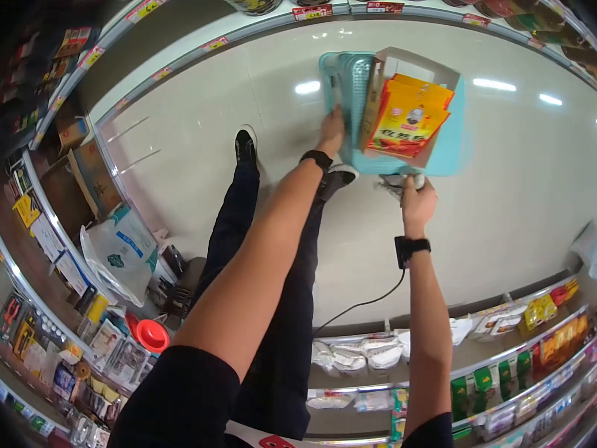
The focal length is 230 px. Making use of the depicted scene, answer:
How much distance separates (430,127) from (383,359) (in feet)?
5.32

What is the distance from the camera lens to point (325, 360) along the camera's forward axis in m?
1.49

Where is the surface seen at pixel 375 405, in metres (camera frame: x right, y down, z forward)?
(0.520, 1.247, 1.146)

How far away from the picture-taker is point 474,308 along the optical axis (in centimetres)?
131.0

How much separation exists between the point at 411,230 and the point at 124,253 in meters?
1.05

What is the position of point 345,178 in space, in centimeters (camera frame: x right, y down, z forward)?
(19.0, -18.8, 91.7)

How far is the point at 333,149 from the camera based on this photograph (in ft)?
1.35

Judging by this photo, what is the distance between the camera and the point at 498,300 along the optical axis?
1310 millimetres

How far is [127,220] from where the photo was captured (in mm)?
875

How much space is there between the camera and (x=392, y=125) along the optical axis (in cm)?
36.4

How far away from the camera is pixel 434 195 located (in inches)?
15.66

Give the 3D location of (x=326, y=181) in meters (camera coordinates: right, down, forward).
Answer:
(0.050, -0.075, 0.403)

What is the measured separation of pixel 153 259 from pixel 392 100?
1.14 metres

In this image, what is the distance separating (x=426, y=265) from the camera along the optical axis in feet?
1.12

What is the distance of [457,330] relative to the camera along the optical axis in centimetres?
127.3
